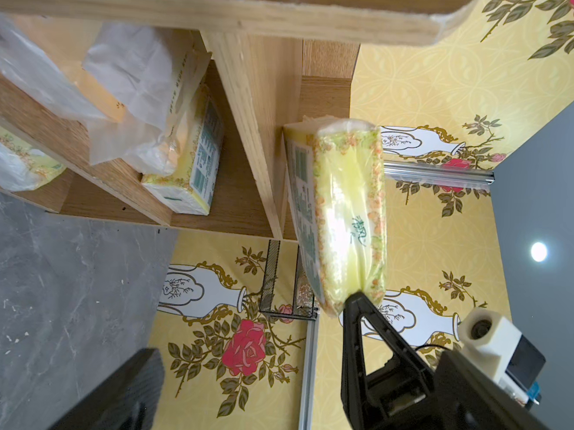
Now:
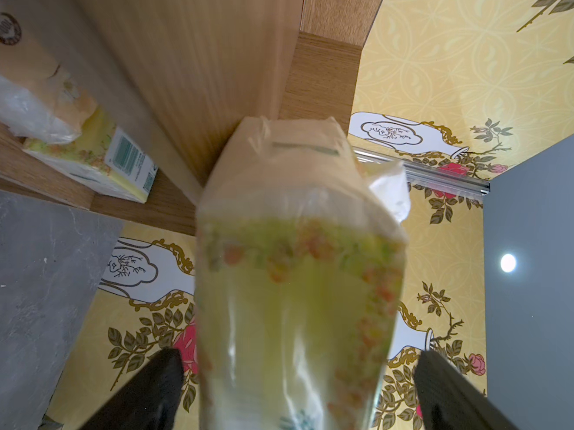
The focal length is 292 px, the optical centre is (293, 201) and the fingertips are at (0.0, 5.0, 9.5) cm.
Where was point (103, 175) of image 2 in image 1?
[188, 193]
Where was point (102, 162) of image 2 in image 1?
[188, 185]
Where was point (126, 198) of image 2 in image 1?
[195, 213]
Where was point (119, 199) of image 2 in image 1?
[189, 215]
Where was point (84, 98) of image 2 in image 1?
[178, 146]
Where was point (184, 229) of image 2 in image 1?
[238, 231]
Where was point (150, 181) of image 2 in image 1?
[211, 198]
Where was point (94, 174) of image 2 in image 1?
[183, 193]
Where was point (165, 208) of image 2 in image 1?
[221, 217]
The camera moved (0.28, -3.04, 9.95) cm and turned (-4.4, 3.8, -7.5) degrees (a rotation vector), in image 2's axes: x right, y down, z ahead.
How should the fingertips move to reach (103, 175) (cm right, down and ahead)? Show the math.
Same point in image 1: (188, 193)
Lens distortion: small
Without the rotation = (188, 193) rotated by (4.4, -3.8, 7.5) degrees = (168, 155)
Parallax in x = 168 - 103 = 65 px
Pixels from centre = 168 - 293 = -125 px
Depth = (focal length * move right - pixels from centre * move ahead) / parallax = (292 * 0.28 - (-125) * 9.95) / 65 = (81.76 - (-1243.75)) / 65 = 1325.51 / 65 = 20.4 cm
Right of the camera = (x - centre x) * depth / focal length = (103 - 293) * 20.4 / 292 = -13.3 cm
Down from the camera = (y - centre y) * depth / focal length = (175 - 201) * 20.4 / 292 = -1.8 cm
From the fingertips = (right, down, depth) - fingertips = (-13.3, -1.8, 20.4) - (0.0, 5.0, 9.5) = (-13.3, -6.8, 10.9) cm
Would the fingertips close on that exact spot? no
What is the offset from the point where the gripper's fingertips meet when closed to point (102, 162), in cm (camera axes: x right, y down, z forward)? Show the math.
Same point in image 1: (188, 185)
Lens distortion: small
Without the rotation = (188, 185) rotated by (4.4, -3.8, 7.5) degrees = (169, 146)
Parallax in x = 169 - 102 = 67 px
Pixels from centre = 169 - 293 = -124 px
Depth = (focal length * move right - pixels from centre * move ahead) / parallax = (292 * 0.28 - (-124) * 9.95) / 67 = (81.76 - (-1233.8)) / 67 = 1315.56 / 67 = 19.6 cm
Right of the camera = (x - centre x) * depth / focal length = (102 - 293) * 19.6 / 292 = -12.8 cm
Down from the camera = (y - centre y) * depth / focal length = (162 - 201) * 19.6 / 292 = -2.6 cm
From the fingertips = (right, down, depth) - fingertips = (-12.8, -2.6, 19.6) - (0.0, 5.0, 9.5) = (-12.8, -7.6, 10.1) cm
Would the fingertips close on that exact spot? no
